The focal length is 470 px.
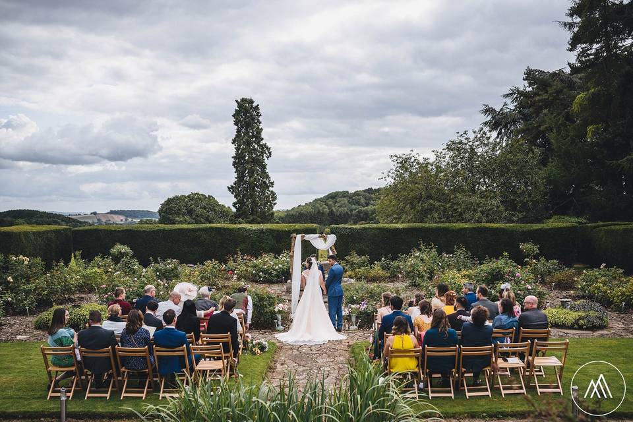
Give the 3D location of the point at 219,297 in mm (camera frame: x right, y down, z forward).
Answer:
(-2498, 2225, 12031)

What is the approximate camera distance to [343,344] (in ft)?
32.5

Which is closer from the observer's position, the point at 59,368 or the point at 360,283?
the point at 59,368

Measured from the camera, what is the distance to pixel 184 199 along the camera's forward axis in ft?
130

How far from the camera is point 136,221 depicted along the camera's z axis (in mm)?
27359

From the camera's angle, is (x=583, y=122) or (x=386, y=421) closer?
(x=386, y=421)

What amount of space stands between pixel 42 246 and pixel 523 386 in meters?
17.0

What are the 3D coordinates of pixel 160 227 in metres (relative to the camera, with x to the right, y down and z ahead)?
(-7.31, 0.79, 21.80)

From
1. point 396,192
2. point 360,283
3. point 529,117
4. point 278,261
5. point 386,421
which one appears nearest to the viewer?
point 386,421

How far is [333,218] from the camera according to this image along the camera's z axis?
152 feet

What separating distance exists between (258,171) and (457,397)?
2673 cm

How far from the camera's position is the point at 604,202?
23.5 m

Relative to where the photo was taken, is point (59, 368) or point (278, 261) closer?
point (59, 368)

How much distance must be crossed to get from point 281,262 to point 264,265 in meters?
0.70

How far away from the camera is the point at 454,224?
21.1 meters

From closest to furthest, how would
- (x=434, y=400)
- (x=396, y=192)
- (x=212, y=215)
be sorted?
1. (x=434, y=400)
2. (x=396, y=192)
3. (x=212, y=215)

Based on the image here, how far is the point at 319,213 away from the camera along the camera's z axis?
154 ft

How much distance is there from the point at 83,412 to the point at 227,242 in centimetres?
1530

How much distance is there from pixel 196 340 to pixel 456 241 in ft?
50.1

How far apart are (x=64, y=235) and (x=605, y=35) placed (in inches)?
924

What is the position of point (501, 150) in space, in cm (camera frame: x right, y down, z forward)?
(1029, -336, 2588)

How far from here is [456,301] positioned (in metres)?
7.96

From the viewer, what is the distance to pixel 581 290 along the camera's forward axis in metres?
14.4
